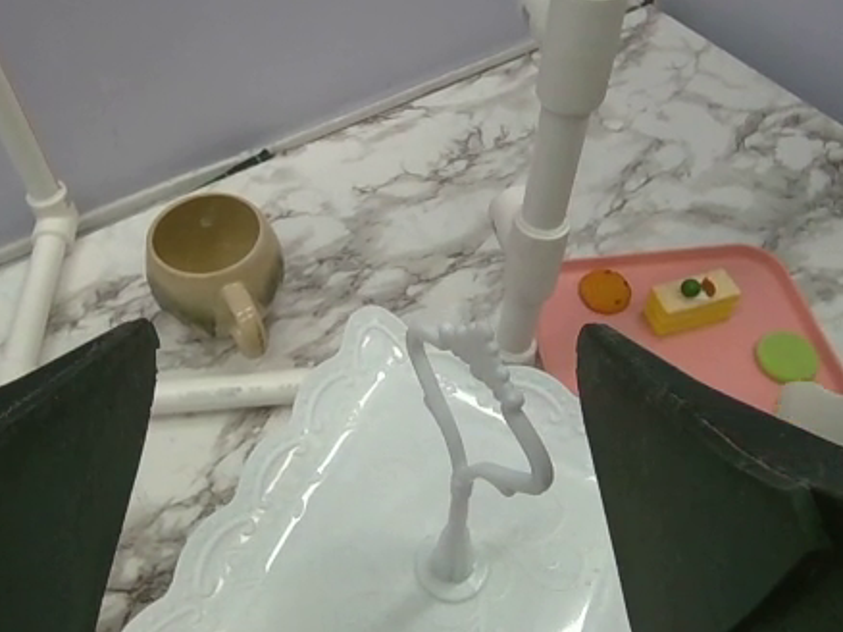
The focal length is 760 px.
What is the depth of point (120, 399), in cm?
12.9
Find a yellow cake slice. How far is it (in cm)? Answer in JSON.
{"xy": [697, 301], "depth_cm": 57.0}
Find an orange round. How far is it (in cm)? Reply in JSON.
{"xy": [605, 291], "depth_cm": 61.4}
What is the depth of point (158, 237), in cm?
56.0
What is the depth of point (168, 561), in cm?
48.3
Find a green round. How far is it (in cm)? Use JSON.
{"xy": [788, 359], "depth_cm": 56.7}
